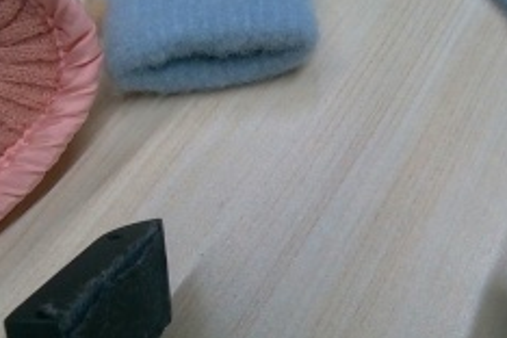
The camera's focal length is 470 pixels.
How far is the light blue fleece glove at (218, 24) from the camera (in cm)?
12.5
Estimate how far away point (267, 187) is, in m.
0.118
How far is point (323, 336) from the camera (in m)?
0.101
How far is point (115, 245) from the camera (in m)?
0.077
